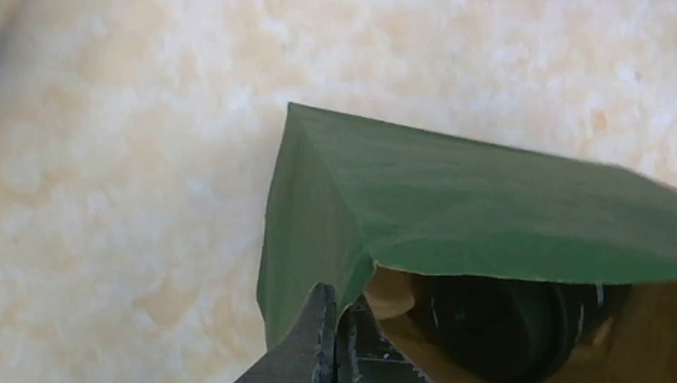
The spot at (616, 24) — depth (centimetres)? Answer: 51.4 centimetres.
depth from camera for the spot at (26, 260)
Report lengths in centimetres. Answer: 37.7 centimetres.
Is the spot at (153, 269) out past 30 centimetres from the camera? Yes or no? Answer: Yes.
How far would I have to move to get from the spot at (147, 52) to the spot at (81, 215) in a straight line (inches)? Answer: 4.9 inches.
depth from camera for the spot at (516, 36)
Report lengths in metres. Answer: 0.493 metres.
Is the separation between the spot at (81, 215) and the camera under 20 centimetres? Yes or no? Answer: No.
